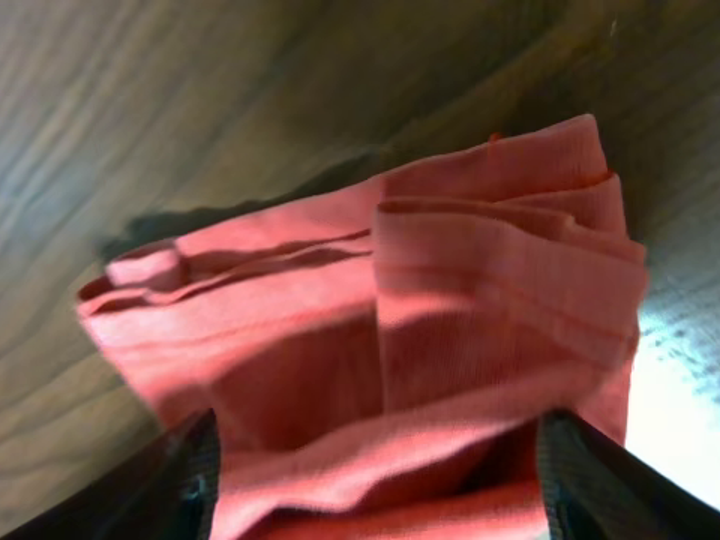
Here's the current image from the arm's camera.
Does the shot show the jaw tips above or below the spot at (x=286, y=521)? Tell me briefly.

In the shot, the jaw tips are above the spot at (x=286, y=521).

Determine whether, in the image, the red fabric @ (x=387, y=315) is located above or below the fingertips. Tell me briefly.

In the image, the red fabric @ (x=387, y=315) is above the fingertips.

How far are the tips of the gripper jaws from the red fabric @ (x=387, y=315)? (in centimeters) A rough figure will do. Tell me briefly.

I'd put it at 3 cm.

